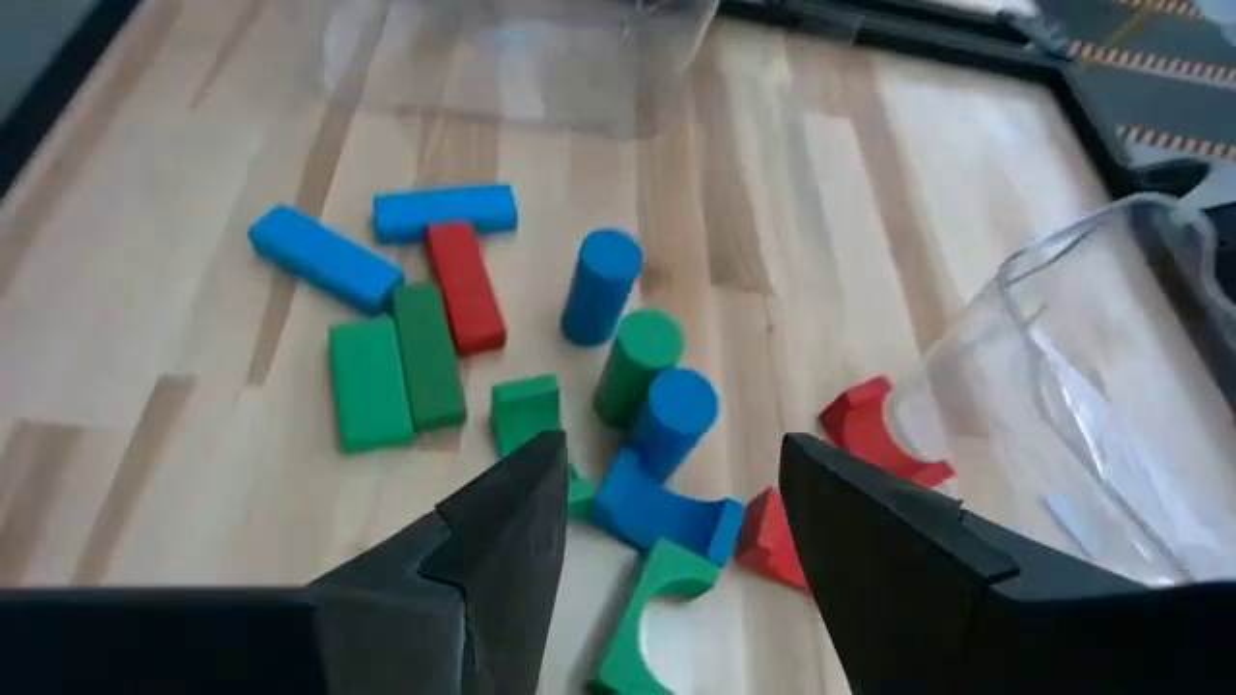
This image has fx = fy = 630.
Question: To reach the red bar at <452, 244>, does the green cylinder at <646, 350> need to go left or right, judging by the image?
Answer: Left.

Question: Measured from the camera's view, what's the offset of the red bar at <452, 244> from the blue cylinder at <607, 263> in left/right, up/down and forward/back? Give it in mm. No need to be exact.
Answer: Left by 83 mm, up by 16 mm, forward by 42 mm.

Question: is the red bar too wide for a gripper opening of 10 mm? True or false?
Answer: True.

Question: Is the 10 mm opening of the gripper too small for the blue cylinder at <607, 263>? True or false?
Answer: True.

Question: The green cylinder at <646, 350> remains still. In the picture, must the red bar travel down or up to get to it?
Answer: Down.

